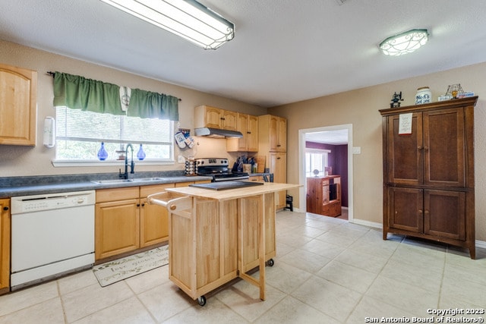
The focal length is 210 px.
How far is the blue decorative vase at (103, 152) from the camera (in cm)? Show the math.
Edge pixels: (102, 141), (102, 160)
True span ≈ 26.3 cm
Apparent span = 160 - 141 = 19 px
Distance = focal length * true span / apparent span = 210 * 26.3 / 19 = 290.7 cm
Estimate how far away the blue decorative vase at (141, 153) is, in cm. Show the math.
Edge pixels: (139, 144), (143, 160)
True span ≈ 24.7 cm
Apparent span = sqrt((143 - 139)^2 + (160 - 144)^2) = 16 px
Distance = focal length * true span / apparent span = 210 * 24.7 / 16 = 324.2 cm
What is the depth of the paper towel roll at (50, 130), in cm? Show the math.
Edge pixels: (50, 116), (49, 147)
True span ≈ 36.8 cm
Apparent span = sqrt((50 - 49)^2 + (147 - 116)^2) = 31 px
Distance = focal length * true span / apparent span = 210 * 36.8 / 31 = 249.3 cm
